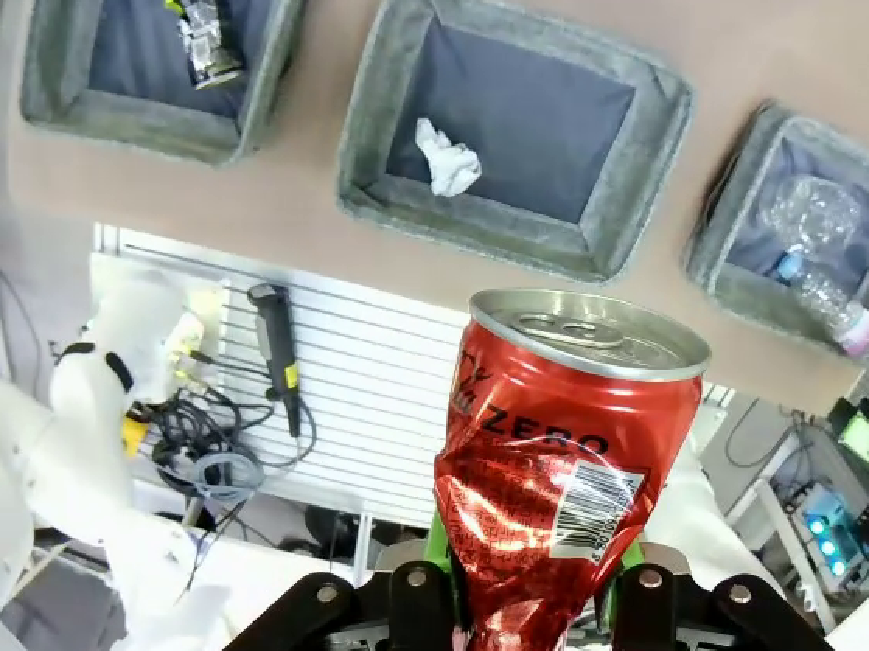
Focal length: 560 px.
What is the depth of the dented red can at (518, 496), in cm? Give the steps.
Physical span ≈ 4.6 cm
Edge pixels: (434, 477), (644, 526)
Span in the image = √((644 - 434)² + (526 - 477)²) = 216 px
Distance from the camera = focal length × physical span / span in the image = 560 × 4.6 / 216 = 11.9 cm
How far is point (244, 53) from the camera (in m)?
0.427
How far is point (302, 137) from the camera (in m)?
0.493
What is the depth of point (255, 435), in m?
0.848
